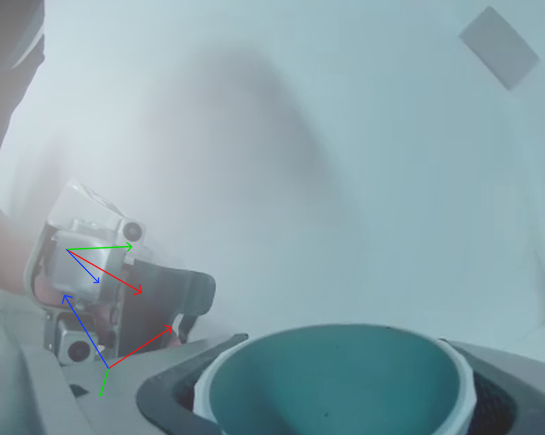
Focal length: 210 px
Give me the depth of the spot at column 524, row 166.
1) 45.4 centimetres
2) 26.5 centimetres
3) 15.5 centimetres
2
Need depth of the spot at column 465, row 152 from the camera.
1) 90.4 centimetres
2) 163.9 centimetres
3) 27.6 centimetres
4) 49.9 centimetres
3
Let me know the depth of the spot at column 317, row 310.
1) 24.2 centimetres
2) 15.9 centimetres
1
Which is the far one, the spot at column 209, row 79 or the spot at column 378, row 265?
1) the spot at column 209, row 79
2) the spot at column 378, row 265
1
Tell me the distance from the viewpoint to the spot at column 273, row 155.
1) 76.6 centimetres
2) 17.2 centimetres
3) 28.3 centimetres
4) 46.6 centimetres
3
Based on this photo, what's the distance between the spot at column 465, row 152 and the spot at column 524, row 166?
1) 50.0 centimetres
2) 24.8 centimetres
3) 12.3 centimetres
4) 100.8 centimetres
2
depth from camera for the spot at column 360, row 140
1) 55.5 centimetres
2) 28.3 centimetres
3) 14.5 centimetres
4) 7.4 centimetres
2
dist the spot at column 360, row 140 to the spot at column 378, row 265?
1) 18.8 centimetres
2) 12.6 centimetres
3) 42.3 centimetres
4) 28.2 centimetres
1
